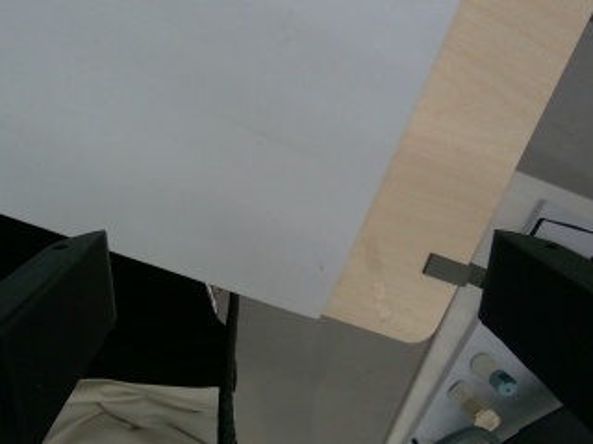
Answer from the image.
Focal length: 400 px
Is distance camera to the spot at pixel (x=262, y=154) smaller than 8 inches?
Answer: No
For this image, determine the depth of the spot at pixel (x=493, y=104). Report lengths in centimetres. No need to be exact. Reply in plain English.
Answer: In this image, the depth of the spot at pixel (x=493, y=104) is roughly 42 centimetres.
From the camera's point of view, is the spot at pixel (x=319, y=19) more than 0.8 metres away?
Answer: No
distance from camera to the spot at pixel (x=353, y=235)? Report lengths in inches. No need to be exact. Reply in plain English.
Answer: From the viewpoint of this photo, the spot at pixel (x=353, y=235) is 15 inches away.
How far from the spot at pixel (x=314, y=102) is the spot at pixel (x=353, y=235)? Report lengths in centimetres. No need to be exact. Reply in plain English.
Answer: The real-world distance between the spot at pixel (x=353, y=235) and the spot at pixel (x=314, y=102) is approximately 13 centimetres.
